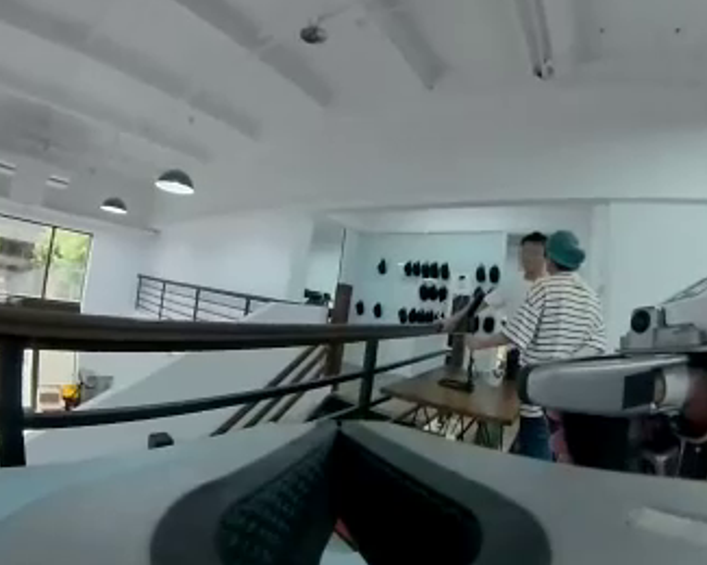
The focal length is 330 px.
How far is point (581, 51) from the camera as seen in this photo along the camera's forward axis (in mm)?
2313

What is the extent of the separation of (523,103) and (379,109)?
5.632 ft

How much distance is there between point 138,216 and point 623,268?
7.626 metres

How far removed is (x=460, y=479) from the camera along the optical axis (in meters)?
0.068

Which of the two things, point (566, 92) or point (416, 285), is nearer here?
point (566, 92)

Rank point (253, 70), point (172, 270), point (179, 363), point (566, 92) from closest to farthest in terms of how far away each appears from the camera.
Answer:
point (179, 363) < point (566, 92) < point (253, 70) < point (172, 270)

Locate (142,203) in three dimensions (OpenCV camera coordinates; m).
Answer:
(-4.344, -1.615, 5.888)

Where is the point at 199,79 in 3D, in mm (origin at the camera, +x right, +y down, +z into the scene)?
(-1988, -2652, 3559)

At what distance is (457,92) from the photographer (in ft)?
10.603

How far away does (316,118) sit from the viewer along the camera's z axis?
4.390m

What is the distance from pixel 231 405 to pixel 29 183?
6.515 m

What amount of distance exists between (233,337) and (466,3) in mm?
3165

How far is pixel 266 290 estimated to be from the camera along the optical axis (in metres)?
4.692

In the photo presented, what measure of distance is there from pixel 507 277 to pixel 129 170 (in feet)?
23.026

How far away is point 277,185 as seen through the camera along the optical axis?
15.117ft

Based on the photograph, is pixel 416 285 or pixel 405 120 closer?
pixel 405 120

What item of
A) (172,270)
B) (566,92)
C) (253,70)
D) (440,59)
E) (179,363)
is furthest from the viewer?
(172,270)

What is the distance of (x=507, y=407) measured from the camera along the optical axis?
4.498ft

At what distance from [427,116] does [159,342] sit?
3615 millimetres

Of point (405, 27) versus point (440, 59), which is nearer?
point (405, 27)

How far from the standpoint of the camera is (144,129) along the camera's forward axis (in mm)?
4323

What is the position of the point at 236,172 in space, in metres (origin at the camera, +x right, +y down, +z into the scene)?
(-2.015, -1.895, 5.257)

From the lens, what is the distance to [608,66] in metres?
2.338
